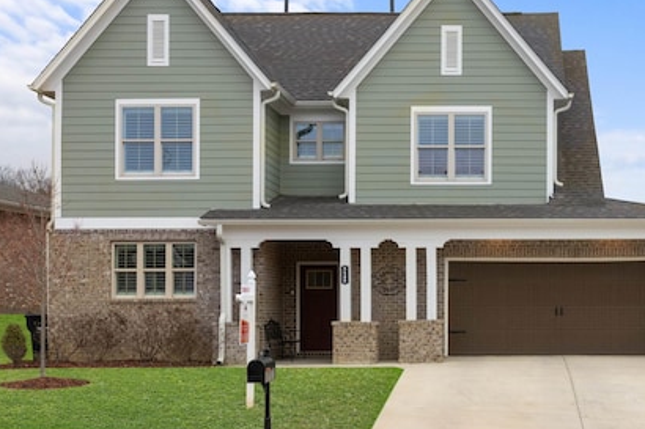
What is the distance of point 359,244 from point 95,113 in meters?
6.90

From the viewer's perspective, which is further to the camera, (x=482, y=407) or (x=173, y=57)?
(x=173, y=57)

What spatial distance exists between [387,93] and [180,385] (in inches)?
356

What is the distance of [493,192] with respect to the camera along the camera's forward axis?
25091 mm

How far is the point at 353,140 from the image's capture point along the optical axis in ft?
82.8

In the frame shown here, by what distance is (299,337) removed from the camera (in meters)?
26.9

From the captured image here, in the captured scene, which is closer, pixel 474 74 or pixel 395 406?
pixel 395 406

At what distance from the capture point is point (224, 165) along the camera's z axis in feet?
82.0

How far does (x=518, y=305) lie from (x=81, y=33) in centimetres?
1195

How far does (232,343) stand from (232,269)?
66.4 inches

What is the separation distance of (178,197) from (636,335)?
1114 cm

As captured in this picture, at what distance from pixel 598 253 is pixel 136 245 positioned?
34.9 feet

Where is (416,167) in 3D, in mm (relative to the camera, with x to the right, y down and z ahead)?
(2189, -1103, 25277)

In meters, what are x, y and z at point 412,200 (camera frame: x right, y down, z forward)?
(2.11, -0.33, 25.29)

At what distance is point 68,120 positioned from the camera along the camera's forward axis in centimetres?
2535

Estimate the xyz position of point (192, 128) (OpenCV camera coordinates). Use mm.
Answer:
(-2987, -1997, 25110)

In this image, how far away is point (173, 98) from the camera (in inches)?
990

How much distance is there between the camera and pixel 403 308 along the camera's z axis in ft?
81.4

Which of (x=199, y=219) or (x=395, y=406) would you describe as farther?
(x=199, y=219)

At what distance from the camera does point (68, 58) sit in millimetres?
25169

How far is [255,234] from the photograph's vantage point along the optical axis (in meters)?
24.0
